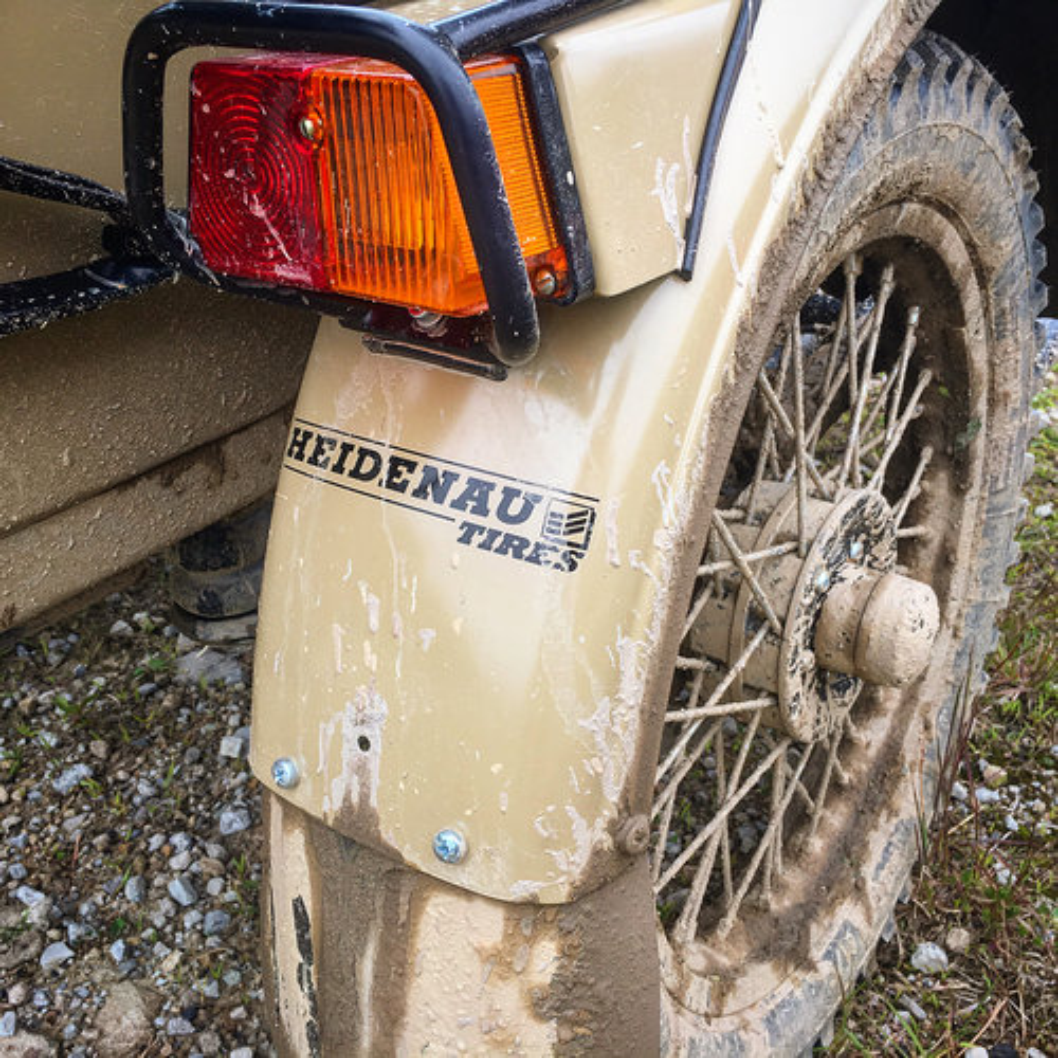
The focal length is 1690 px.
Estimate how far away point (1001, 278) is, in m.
0.972
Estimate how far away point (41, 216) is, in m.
0.812
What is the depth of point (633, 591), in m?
0.734
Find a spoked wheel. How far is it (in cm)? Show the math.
Pixel: (847, 570)
Edge pixels: (720, 1052), (965, 62)
Size in pixels = sqrt((965 - 720)^2 + (1052 - 62)^2) = 1020 px
True size: about 58.5 cm
Depth = focal length * true size / size in pixels = 1690 * 58.5 / 1020 = 96.9 cm
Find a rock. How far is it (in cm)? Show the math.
Pixel: (208, 667)
Edge pixels: (176, 665), (242, 669)
Size in pixels = sqrt((242 - 176)^2 + (669 - 665)^2) = 66 px
True size: about 5.1 cm
Depth = focal length * true size / size in pixels = 1690 * 5.1 / 66 = 130.6 cm
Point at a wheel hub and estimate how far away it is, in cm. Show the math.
Pixel: (817, 608)
Edge pixels: (811, 498), (824, 737)
Size in pixels = sqrt((824 - 811)^2 + (737 - 498)^2) = 239 px
True size: about 12.8 cm
Depth = focal length * true size / size in pixels = 1690 * 12.8 / 239 = 90.5 cm
